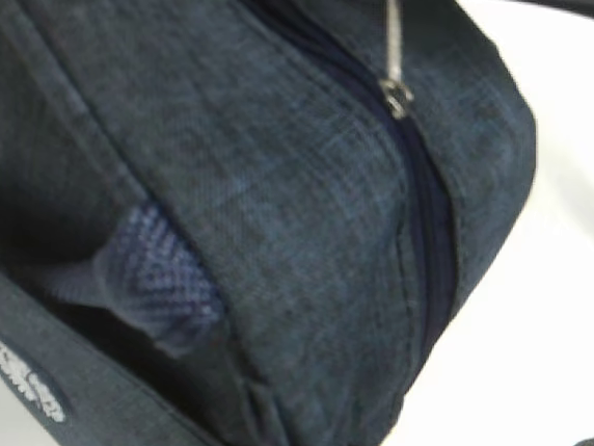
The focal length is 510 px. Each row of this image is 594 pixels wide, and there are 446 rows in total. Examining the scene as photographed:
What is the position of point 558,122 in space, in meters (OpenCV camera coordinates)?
(0.210, -0.081, 0.406)

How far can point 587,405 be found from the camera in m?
0.339

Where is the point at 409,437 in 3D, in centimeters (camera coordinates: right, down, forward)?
(6.3, 12.0, 29.3)

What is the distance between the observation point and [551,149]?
0.394 meters

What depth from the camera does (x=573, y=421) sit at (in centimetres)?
33.2

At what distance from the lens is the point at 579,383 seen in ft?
1.118

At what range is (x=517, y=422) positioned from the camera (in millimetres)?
317

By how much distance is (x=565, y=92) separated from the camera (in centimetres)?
42.0

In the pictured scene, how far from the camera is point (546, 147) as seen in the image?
39.3 cm

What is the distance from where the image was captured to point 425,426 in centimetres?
29.5

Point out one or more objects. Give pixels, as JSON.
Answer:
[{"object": "zipper slider", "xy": [394, 96]}]
